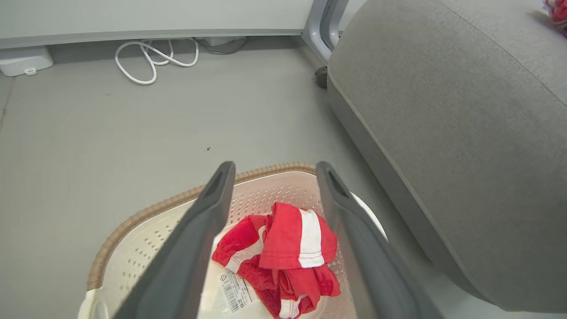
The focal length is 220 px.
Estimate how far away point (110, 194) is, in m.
0.36
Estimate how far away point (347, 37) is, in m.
0.44
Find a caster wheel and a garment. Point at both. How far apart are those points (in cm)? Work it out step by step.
Caster wheel: at (320, 80), depth ≈ 65.0 cm
Garment: at (276, 248), depth ≈ 25.2 cm
Offset in the image plane ≈ 35.0 cm
Depth offset = 65.0 - 25.2 = 39.8 cm
Straight-line distance = sqrt(offset in the image plane^2 + depth offset^2) = sqrt(35.0^2 + 39.8^2) = 53.0 cm
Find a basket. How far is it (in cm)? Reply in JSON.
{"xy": [278, 183], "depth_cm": 30.3}
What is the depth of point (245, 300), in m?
0.32
